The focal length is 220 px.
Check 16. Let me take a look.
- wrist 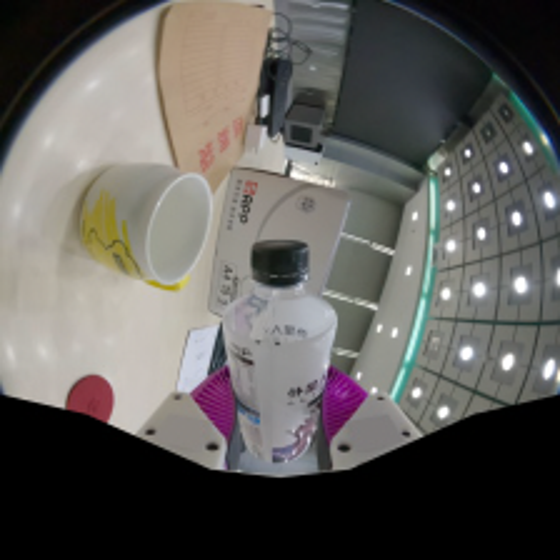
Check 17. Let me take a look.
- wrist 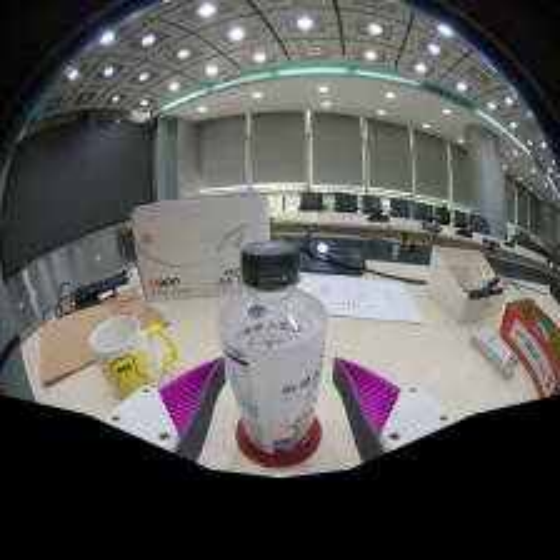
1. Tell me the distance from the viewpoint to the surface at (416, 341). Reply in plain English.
Close to 31.3 centimetres.
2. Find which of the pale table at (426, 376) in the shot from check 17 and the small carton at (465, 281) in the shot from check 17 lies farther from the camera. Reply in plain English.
The small carton sits farther back.
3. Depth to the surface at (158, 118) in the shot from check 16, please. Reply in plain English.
14.1 centimetres.
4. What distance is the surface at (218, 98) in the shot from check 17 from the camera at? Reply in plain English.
292.8 centimetres.
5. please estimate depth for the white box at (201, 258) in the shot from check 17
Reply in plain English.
Roughly 44.6 centimetres from the viewpoint.
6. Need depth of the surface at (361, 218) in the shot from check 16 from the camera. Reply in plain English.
Estimated at 488.5 centimetres.
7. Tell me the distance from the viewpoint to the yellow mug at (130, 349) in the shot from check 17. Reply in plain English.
Looks like 19.5 centimetres.
